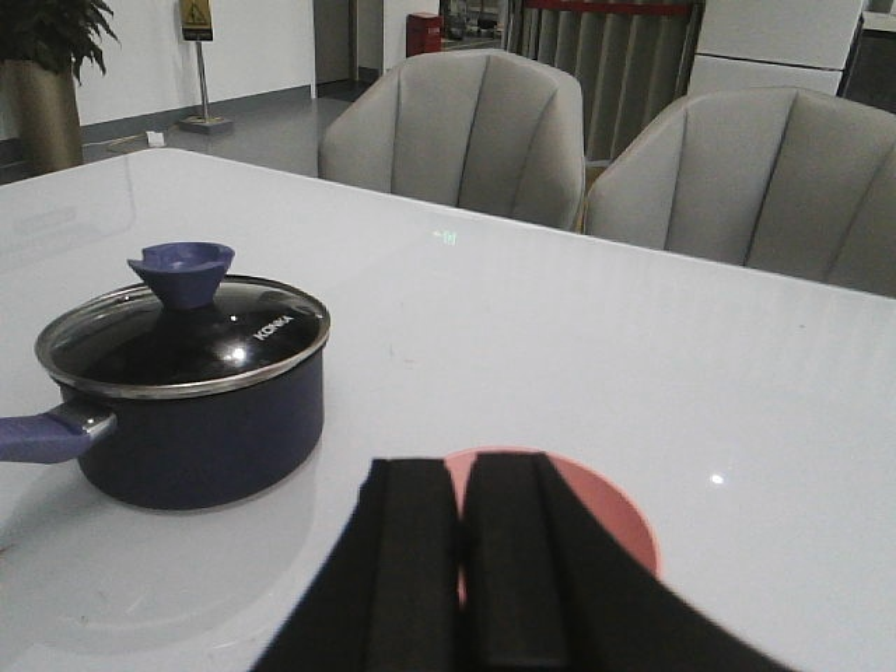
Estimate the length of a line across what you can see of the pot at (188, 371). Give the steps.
Real size ≈ 17.8 cm
Opposite edges: (44, 330), (321, 423)
Size in pixels = √((321 - 44)² + (423 - 330)²) = 292 px
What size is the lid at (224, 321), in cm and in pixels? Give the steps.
Real size ≈ 17.1 cm
Opposite edges: (53, 321), (328, 321)
Size in pixels = 328 - 53 = 275 px
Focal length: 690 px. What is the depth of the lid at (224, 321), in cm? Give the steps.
Distance from the camera = focal length · real size / size in pixels = 690 · 17.1 / 275 = 42.9 cm
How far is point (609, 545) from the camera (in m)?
0.085
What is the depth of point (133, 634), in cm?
34.8
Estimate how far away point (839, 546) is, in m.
0.432
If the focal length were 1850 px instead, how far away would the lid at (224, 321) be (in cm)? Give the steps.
Distance from the camera = focal length · real size / size in pixels = 1850 · 17.1 / 275 = 115.0 cm
